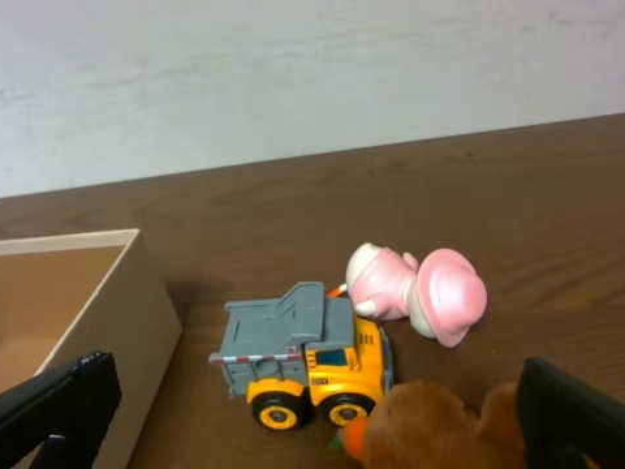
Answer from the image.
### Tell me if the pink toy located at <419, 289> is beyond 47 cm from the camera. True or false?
false

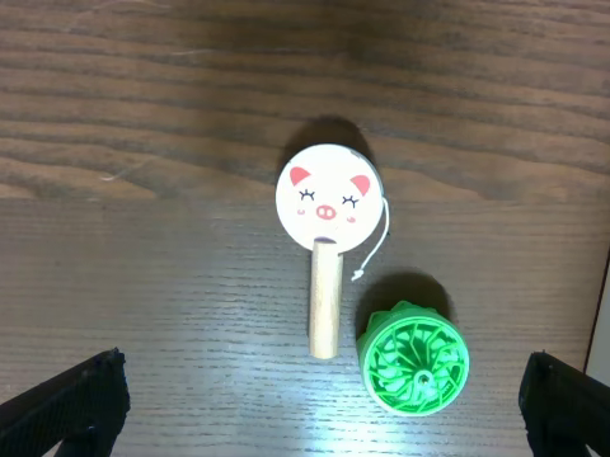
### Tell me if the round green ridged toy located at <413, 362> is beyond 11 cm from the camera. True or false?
true

